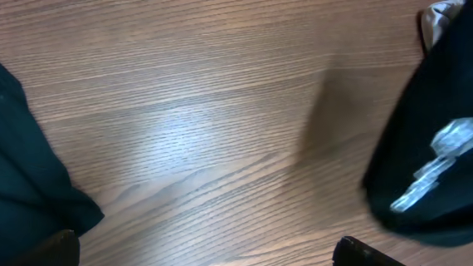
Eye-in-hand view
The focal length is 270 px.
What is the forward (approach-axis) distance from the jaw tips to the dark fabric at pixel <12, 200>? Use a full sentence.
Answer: The forward offset of the dark fabric at pixel <12, 200> from the gripper's fingertips along the approach axis is 15.4 cm.
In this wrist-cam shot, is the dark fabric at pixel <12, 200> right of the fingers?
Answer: no
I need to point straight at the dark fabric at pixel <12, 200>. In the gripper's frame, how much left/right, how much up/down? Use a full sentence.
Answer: It's 20.2 cm left and 9.6 cm down in the gripper's frame.
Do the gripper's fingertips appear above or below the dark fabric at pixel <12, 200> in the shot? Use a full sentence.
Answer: The gripper's fingertips appear below the dark fabric at pixel <12, 200> in the shot.
